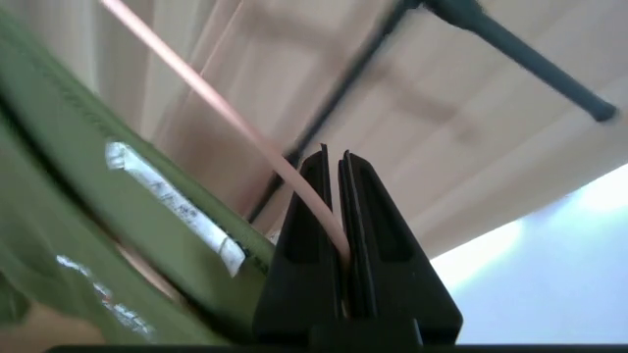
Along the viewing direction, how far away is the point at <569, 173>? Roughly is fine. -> 0.73 m
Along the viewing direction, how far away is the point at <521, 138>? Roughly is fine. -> 0.70 m
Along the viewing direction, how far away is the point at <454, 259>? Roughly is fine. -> 1.02 m
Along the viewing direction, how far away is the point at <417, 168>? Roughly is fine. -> 0.84 m
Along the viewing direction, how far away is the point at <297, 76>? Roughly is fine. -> 0.64 m
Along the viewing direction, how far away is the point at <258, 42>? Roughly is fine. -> 0.58 m
